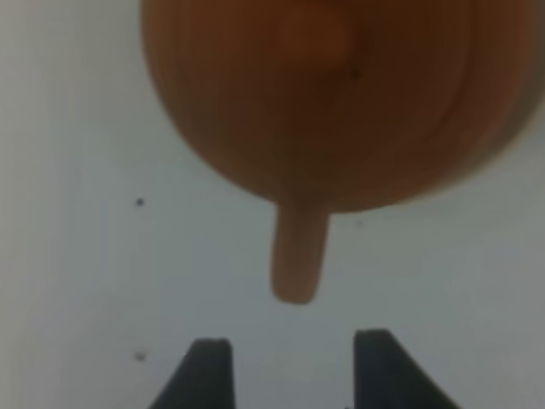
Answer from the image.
From the camera's point of view, is the point at column 399, row 225 more than 9 centimetres away?
1. No 2. Yes
-> 2
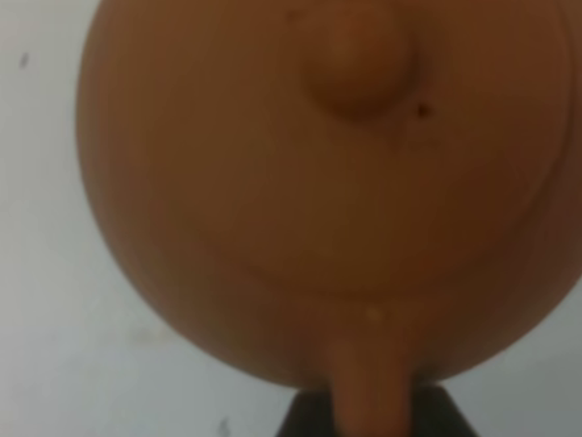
From the camera's point of view, is the point at column 124, row 323 more than 20 centimetres away?
1. Yes 2. No
-> 1
